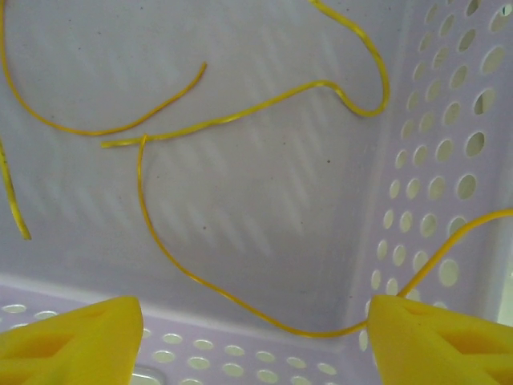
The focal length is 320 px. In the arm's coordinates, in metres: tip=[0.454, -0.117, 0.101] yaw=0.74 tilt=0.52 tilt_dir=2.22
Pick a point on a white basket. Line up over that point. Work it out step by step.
White basket: pixel (309, 206)
Going straight down, the gripper lands at: (246, 269)
Error right in the picture ≈ 0.033 m
Error up in the picture ≈ 0.033 m
Picture right, in the arm's axes = (cos(yaw), sin(yaw)) = (cos(0.74), sin(0.74)) = (0.738, 0.674)
Picture up, in the arm's axes = (-sin(yaw), cos(yaw)) = (-0.674, 0.738)
Move = error right · picture right + error up · picture up = 0.033 · (0.738, 0.674) + 0.033 · (-0.674, 0.738) = (0.002, 0.047) m
Goal = tip + move = (0.454, -0.117) + (0.002, 0.047) = (0.456, -0.070) m
Length of the move = √(0.002² + 0.047²) = 0.047 m
Already lined up (within 0.02 m)? 0.047 ≥ 0.02, so no
